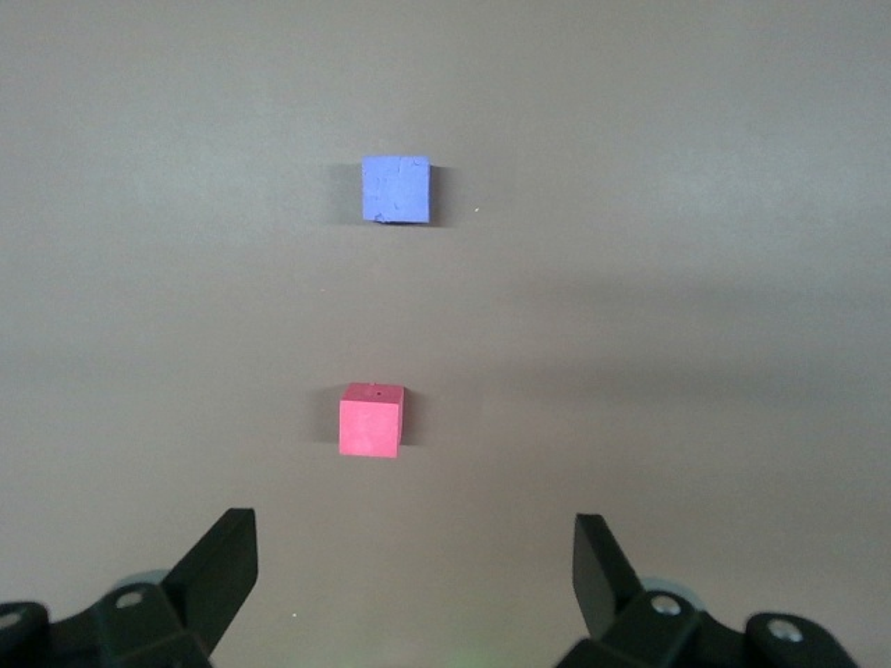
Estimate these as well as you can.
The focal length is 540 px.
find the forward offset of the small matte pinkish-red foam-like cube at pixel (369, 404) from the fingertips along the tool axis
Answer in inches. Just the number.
14.9
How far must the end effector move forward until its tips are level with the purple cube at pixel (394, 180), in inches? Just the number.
14.0
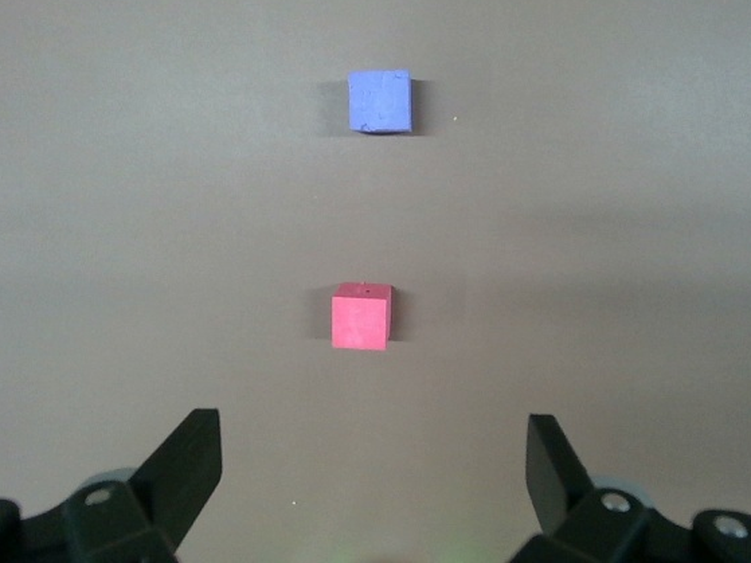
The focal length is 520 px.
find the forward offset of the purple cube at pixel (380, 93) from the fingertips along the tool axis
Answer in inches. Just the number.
15.1
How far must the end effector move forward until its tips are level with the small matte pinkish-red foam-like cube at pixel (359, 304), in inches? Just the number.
15.9
